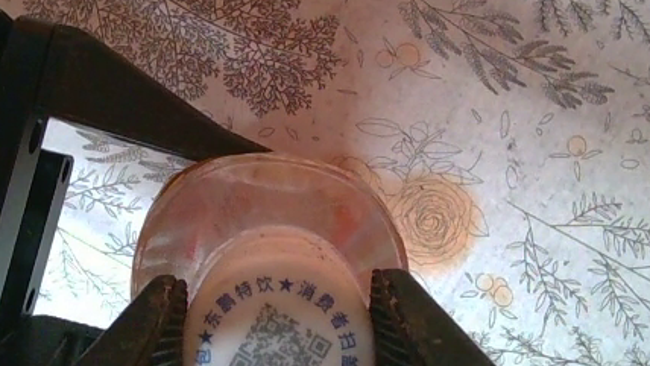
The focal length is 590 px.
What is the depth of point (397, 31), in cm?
27.9
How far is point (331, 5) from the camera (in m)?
0.281
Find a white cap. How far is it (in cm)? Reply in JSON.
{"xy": [278, 322], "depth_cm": 8.9}
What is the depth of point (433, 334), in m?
0.069
